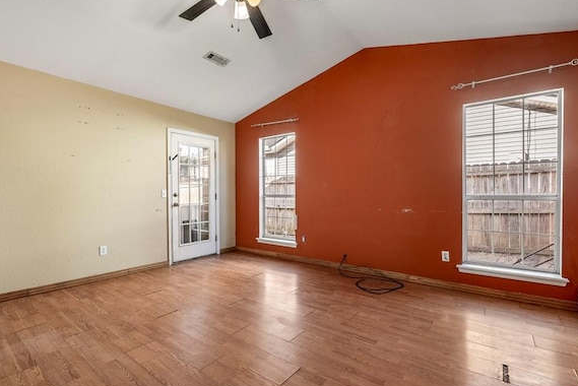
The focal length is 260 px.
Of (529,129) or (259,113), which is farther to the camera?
(259,113)

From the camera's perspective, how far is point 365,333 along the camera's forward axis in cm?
214

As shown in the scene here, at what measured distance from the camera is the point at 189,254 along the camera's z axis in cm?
455

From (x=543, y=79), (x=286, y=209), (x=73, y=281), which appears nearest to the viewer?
(x=543, y=79)

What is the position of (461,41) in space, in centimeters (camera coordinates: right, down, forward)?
(201, -176, 305)

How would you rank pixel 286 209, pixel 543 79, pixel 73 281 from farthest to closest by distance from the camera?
pixel 286 209
pixel 73 281
pixel 543 79

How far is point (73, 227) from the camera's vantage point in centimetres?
332

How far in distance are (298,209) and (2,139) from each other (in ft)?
12.1

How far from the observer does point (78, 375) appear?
1685mm

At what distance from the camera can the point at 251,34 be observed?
3165 mm

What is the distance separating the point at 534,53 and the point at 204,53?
3658 mm

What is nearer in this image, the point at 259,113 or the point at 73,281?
the point at 73,281

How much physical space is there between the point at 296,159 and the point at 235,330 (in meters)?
2.89

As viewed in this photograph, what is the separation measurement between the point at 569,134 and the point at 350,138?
7.43ft

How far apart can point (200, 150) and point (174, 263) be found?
1.99 m

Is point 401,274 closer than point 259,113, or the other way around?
point 401,274

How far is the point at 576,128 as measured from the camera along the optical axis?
8.20 feet

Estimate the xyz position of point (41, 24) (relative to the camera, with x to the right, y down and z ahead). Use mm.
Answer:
(-2366, -1605, 2551)

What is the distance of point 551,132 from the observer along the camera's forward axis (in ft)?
8.81

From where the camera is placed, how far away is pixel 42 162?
122 inches

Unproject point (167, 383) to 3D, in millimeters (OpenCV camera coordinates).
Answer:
(-741, 1161, 1604)

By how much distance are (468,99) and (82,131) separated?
15.5 feet

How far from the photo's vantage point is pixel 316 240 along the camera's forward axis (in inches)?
167
